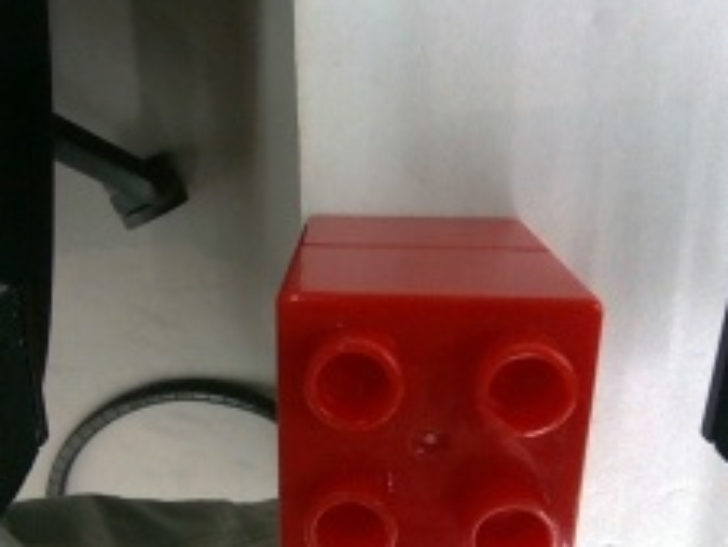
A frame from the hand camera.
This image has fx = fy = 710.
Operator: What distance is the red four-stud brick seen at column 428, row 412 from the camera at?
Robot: About 7.1 cm from the camera.
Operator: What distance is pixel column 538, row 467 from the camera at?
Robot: About 7.2 cm from the camera.
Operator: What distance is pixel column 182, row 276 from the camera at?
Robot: About 63.9 cm from the camera.
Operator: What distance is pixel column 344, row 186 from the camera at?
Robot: About 10.2 cm from the camera.
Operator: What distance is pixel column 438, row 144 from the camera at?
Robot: About 10.1 cm from the camera.
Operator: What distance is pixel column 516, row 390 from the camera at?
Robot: About 7.0 cm from the camera.
